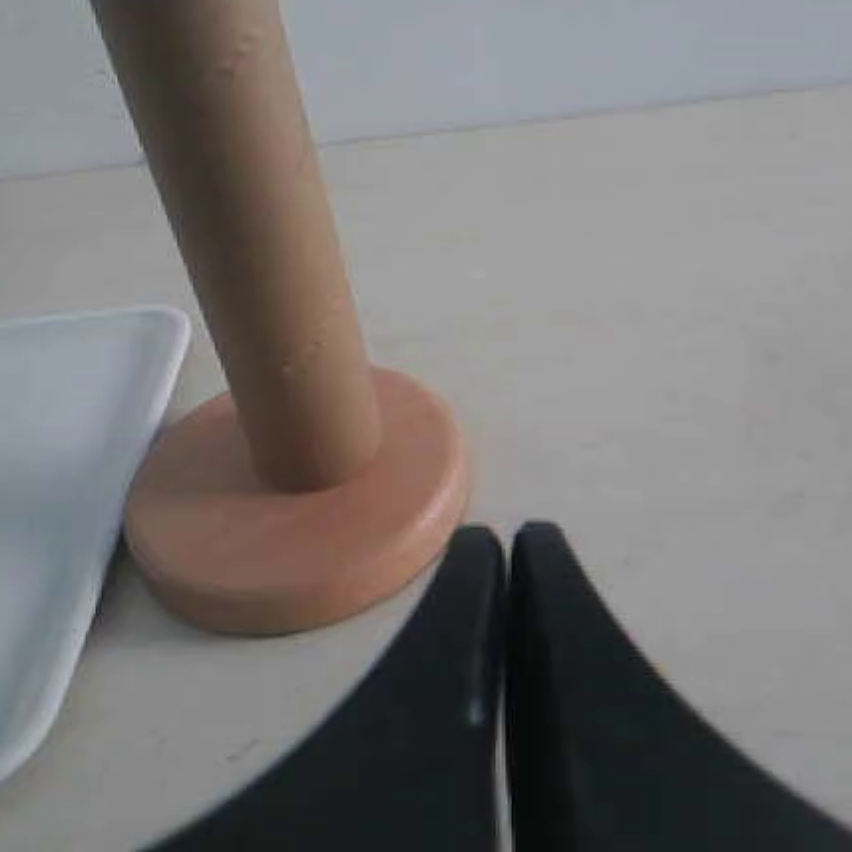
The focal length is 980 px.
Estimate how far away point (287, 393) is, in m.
0.334
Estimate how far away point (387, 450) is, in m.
0.370
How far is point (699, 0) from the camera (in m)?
0.630
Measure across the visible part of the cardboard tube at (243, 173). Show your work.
Real span ~ 4.7 cm
Edges: (164, 201), (313, 150)
Span in the image = sqrt((313 - 164)**2 + (201 - 150)**2) = 157 px
